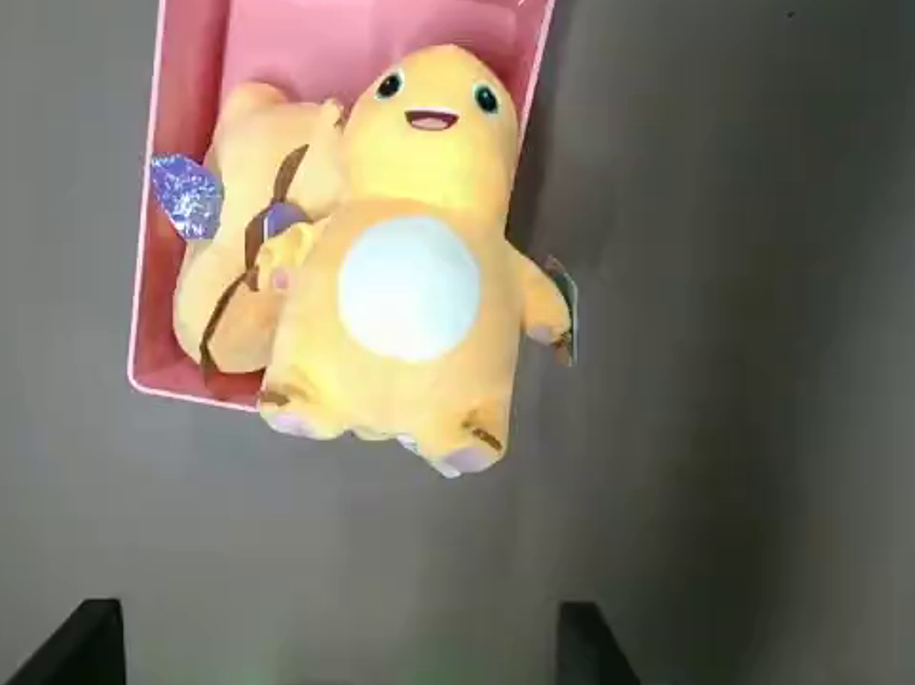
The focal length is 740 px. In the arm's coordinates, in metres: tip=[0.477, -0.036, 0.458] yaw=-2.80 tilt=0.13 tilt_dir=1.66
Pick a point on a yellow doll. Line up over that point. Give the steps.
Yellow doll: pixel (412, 298)
Where the gripper would land: (390, 358)
Gap right in the image ≈ 0.012 m
Gap up in the image ≈ 0.030 m
Image right, in the arm's axes = (cos(yaw), sin(yaw)) = (cos(-2.80), sin(-2.80)) = (-0.942, -0.335)
Image up, in the arm's axes = (-sin(yaw), cos(yaw)) = (0.335, -0.942)
Move = gap right × image right + gap up × image up = 0.012 × (-0.942, -0.335) + 0.030 × (0.335, -0.942) = (-0.001, -0.032) m
Target = tip + move = (0.477, -0.036) + (-0.001, -0.032) = (0.476, -0.068) m
Length of the move = √((-0.001)² + (-0.032)²) = 0.032 m
Already lined up (within 0.02 m)? 0.032 ≥ 0.02, so no
